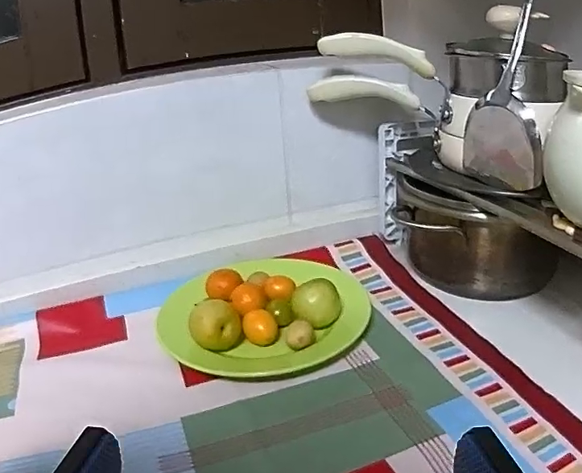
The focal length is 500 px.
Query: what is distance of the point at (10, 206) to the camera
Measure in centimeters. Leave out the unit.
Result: 50
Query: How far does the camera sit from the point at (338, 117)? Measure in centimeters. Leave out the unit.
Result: 62
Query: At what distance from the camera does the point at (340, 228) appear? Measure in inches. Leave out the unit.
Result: 26
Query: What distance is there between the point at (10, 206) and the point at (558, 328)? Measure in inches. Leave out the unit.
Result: 24
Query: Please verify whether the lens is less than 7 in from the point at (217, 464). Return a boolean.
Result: false
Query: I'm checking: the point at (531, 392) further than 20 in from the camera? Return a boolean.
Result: false
